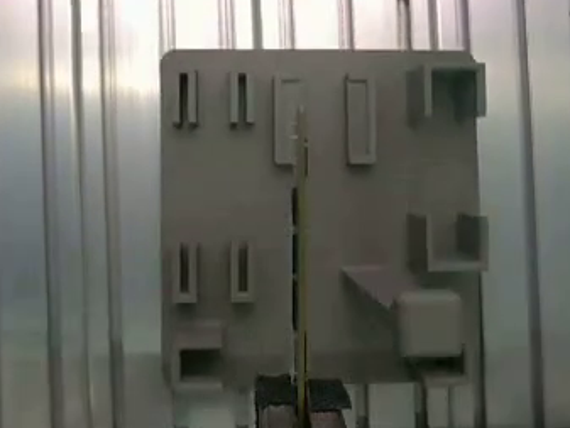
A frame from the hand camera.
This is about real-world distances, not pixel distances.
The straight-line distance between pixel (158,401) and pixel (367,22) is 28.5 cm.
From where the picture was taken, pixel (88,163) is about 43.2 cm away.
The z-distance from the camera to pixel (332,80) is 43.3 cm.
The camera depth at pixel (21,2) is 42.1 cm.
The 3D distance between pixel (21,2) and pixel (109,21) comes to 5.9 cm.
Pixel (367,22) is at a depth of 44.1 cm.
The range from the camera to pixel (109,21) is 43.0 cm.
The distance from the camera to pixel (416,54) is 43.8 cm.
